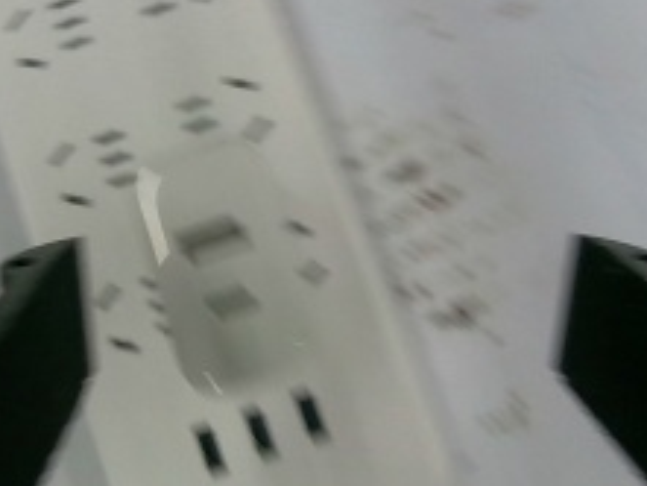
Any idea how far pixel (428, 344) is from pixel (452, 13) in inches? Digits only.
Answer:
4.0
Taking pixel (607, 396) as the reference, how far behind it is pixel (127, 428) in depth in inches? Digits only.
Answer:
2.8
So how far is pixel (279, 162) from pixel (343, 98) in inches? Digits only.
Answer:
1.7
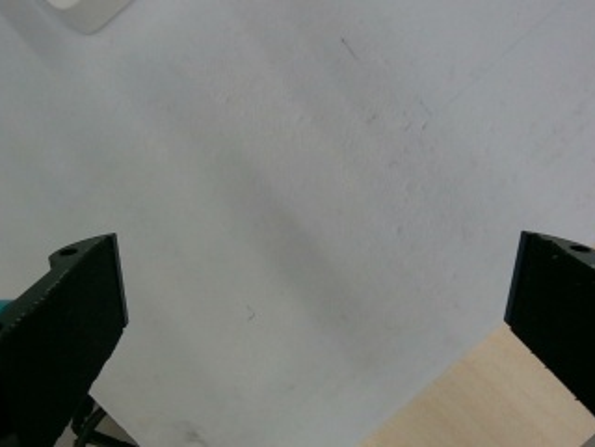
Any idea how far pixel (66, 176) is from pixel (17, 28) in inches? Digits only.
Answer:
3.1
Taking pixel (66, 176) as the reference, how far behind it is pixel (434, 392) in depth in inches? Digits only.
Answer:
2.3
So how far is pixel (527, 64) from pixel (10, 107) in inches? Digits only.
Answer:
11.3
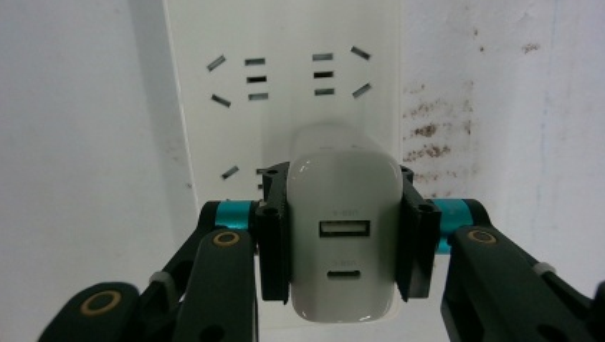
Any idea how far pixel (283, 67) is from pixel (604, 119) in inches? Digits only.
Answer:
6.4
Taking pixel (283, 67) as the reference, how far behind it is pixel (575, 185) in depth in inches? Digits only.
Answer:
1.9
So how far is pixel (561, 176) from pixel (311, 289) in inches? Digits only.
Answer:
6.1
